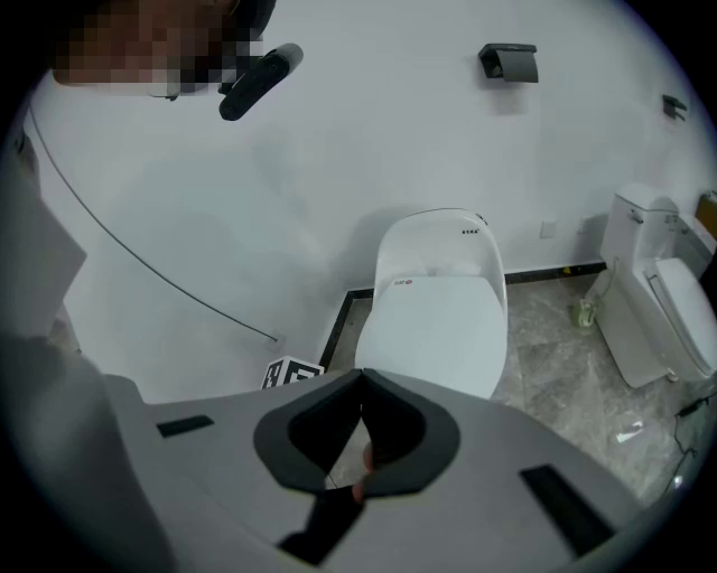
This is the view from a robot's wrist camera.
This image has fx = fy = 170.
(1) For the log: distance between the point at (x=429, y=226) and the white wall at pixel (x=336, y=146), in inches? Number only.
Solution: 20.3
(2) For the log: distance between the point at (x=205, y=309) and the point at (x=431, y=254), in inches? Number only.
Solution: 31.5
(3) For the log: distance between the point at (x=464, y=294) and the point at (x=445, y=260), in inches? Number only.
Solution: 5.4
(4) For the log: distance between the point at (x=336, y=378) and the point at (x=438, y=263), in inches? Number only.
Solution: 20.9
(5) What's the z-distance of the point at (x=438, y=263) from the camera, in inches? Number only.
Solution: 20.9
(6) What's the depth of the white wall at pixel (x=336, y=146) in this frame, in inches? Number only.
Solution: 22.8
